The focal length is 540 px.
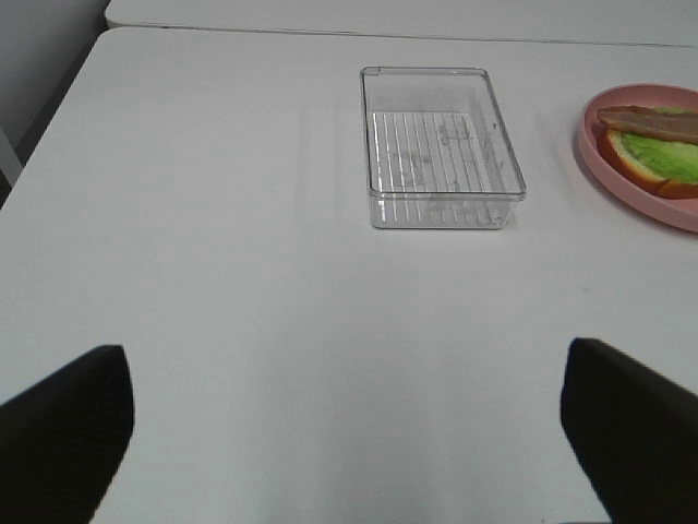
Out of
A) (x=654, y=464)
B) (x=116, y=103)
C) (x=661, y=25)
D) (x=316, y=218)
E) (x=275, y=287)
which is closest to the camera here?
(x=654, y=464)

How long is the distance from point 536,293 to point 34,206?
0.436m

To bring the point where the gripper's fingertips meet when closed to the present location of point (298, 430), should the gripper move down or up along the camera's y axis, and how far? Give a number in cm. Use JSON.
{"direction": "down", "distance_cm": 9.5}

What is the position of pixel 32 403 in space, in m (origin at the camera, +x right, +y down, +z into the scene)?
(-0.052, 0.027, 0.090)

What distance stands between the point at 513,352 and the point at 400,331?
83mm

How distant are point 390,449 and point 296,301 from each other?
13.2cm

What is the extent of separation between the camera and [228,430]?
354 mm

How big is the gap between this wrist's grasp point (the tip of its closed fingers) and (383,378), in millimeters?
271

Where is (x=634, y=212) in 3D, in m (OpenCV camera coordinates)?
(0.265, -0.024, 0.501)

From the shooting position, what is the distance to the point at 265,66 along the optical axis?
64.0 cm

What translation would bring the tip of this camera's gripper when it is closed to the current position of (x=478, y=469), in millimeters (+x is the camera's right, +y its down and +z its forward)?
(83, 115, 222)

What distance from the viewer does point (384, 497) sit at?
330 mm

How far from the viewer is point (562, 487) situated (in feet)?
1.110

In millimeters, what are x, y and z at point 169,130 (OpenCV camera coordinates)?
(-182, -110, 554)

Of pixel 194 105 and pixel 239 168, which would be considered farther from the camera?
pixel 194 105

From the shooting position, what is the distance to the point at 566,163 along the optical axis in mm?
546

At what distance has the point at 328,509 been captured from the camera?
325 mm

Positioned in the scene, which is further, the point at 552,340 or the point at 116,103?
the point at 116,103

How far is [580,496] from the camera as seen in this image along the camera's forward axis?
1.100 ft

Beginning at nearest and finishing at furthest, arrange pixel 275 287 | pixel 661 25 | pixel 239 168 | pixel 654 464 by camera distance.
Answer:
pixel 654 464, pixel 275 287, pixel 239 168, pixel 661 25

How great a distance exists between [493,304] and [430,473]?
0.145 m

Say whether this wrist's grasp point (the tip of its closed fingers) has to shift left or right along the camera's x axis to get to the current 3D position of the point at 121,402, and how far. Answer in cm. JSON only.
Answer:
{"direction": "left", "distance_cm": 4.7}

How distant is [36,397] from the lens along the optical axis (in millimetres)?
92

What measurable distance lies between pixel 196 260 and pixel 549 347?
28.5cm

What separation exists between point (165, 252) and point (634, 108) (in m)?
0.484

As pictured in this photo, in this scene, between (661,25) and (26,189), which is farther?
(661,25)

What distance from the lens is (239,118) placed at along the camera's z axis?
572 mm
